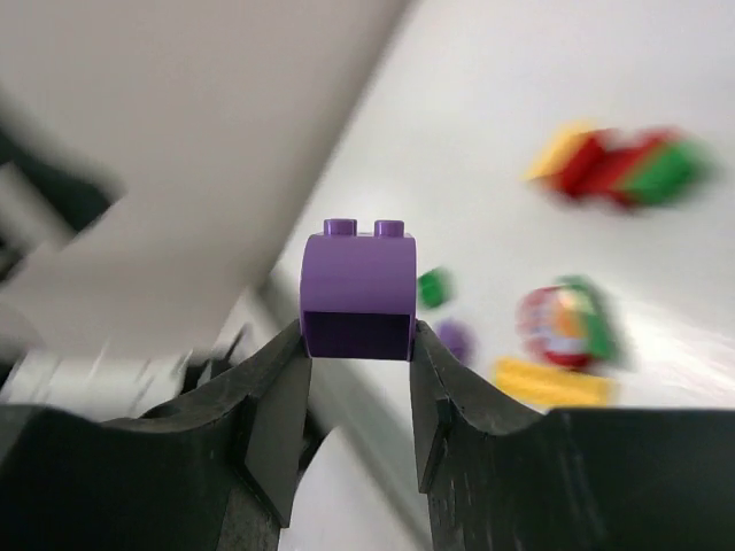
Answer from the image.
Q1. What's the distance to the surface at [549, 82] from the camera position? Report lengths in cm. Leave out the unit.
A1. 46.5

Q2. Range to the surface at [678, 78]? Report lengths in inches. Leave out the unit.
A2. 14.3

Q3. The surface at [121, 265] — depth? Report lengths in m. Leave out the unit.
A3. 0.721

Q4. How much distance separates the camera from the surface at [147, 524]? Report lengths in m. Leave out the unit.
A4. 0.050

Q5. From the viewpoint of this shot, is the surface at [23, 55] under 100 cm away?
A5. Yes

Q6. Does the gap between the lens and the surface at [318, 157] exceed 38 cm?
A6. Yes

